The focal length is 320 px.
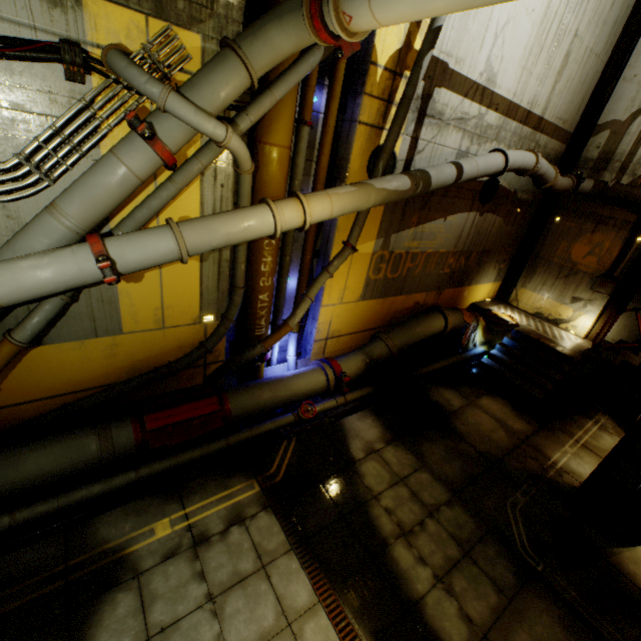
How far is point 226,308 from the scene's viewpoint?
6.42 meters

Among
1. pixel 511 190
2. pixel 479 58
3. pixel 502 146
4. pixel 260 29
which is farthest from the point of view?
pixel 511 190

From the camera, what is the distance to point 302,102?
219 inches

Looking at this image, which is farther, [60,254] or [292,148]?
[292,148]

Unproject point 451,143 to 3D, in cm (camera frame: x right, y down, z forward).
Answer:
(323, -437, 793)

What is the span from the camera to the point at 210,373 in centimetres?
715

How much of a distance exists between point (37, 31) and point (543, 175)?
10.7 m

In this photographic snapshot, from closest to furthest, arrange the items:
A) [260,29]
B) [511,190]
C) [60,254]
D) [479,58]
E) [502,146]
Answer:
[60,254] < [260,29] < [479,58] < [502,146] < [511,190]

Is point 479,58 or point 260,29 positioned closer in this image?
point 260,29

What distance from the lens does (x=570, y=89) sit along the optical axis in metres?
9.64

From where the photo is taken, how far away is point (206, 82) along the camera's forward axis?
4.03 m

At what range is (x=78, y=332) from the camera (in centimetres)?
523

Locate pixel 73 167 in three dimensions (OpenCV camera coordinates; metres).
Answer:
(-3.26, -2.02, 4.23)

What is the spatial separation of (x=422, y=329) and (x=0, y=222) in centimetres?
874

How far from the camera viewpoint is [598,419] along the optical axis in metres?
9.41

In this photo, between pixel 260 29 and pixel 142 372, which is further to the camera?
pixel 142 372

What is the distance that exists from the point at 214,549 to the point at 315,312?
523 cm

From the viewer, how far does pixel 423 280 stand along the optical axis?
1012 centimetres

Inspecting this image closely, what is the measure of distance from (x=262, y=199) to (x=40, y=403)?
5069 millimetres

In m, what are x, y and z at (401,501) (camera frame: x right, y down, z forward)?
(1.50, 3.36, 5.96)

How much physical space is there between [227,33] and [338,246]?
4137mm

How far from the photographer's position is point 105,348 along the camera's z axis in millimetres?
5594

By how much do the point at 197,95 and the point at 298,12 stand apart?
5.03ft
